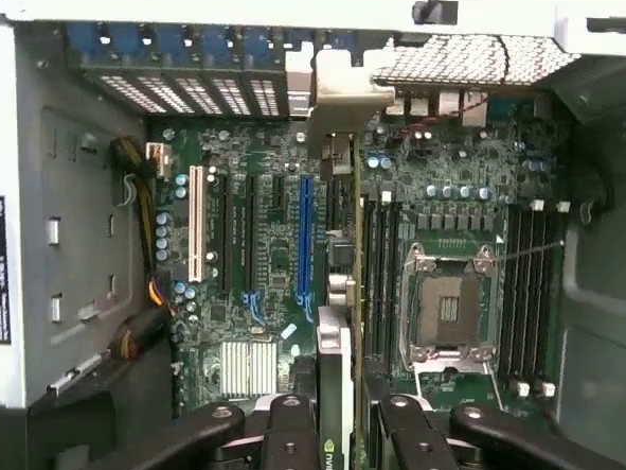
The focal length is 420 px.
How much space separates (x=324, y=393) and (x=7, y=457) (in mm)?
157

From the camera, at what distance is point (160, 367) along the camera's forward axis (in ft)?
0.988

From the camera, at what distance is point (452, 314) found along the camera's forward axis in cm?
33.4

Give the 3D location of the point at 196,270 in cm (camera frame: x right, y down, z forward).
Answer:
(-8.8, 2.6, 31.4)

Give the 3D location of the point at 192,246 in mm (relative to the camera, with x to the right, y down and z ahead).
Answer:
(-91, 9, 313)

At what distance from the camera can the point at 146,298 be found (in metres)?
0.325

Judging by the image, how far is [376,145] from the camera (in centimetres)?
32.6

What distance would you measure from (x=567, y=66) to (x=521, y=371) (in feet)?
0.751

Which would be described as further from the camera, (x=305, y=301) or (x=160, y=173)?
(x=305, y=301)

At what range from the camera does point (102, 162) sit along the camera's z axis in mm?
255

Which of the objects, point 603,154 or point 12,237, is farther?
point 603,154

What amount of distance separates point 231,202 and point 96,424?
0.571 ft

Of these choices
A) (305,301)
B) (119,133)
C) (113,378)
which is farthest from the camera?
(305,301)

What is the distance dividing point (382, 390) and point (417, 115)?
0.237 metres

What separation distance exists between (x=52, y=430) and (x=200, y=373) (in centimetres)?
14.1

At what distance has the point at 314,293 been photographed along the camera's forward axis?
32.7 centimetres

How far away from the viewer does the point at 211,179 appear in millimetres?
312

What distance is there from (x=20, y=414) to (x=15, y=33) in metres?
0.165

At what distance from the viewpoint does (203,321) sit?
32.9 centimetres

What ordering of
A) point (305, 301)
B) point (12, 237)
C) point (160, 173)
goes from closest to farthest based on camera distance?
point (12, 237)
point (160, 173)
point (305, 301)

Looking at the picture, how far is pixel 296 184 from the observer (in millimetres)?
326

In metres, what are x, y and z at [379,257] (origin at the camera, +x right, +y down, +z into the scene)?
(0.052, 0.017, 0.327)

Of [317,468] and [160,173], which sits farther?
[160,173]
